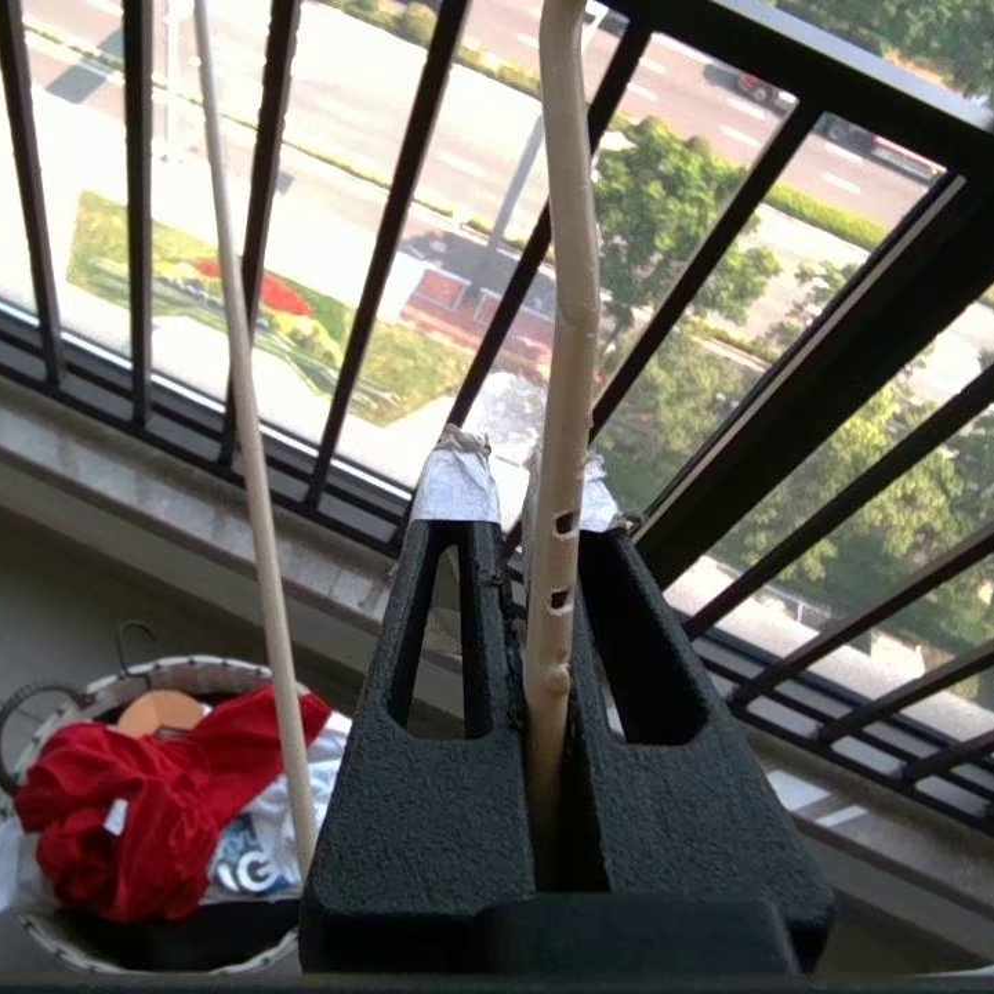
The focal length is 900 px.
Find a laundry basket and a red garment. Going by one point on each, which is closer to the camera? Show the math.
Laundry basket: at (199, 674), depth ≈ 105.0 cm
Red garment: at (131, 874), depth ≈ 86.6 cm
Compare the depths: 86.6 < 105.0
Answer: red garment
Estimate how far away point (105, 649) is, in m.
1.342
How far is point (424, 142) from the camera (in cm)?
73.7
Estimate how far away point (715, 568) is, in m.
1.072
